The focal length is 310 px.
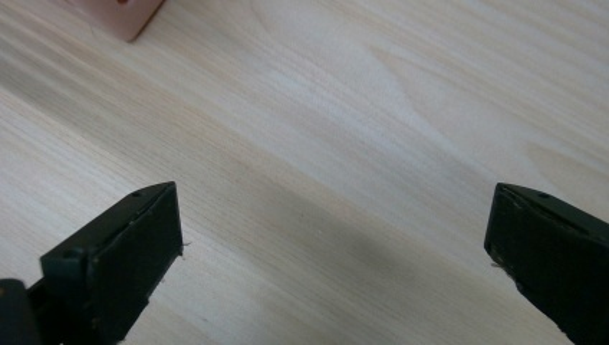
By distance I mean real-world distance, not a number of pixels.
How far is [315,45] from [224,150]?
0.217ft

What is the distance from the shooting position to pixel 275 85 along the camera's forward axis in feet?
0.482

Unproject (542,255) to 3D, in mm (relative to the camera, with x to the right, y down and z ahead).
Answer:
(53, 18, 69)

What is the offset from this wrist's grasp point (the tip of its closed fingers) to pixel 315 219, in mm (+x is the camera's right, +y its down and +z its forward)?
(-4, 14, 26)

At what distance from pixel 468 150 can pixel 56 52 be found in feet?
0.658

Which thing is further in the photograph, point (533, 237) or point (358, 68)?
point (358, 68)

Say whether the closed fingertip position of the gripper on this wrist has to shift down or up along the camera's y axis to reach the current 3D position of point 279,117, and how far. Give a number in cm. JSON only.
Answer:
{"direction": "up", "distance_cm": 3.2}

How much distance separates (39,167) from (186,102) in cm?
7.2

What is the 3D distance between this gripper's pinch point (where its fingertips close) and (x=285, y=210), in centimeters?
3.3

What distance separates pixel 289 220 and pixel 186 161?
2.12 inches

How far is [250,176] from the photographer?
0.141m

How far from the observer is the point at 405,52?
0.491 ft

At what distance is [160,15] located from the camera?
0.152 meters

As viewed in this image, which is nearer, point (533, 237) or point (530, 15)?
point (533, 237)

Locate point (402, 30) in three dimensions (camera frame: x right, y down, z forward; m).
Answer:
(0.048, -0.069, 0.151)

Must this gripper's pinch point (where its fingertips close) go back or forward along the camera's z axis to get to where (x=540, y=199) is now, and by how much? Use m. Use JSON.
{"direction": "back", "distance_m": 0.038}

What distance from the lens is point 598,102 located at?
147 mm

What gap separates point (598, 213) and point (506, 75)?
0.074 metres

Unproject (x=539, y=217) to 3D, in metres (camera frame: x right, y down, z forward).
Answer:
(0.052, 0.010, 0.069)

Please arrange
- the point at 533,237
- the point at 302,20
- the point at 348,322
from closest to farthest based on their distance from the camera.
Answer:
the point at 533,237 → the point at 348,322 → the point at 302,20

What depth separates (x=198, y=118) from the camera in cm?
14.4

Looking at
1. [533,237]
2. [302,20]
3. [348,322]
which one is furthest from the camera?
[302,20]

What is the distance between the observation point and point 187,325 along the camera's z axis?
131mm

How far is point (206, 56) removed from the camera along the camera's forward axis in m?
0.149

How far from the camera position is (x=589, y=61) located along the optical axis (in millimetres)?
150

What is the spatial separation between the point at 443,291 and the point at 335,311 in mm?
47
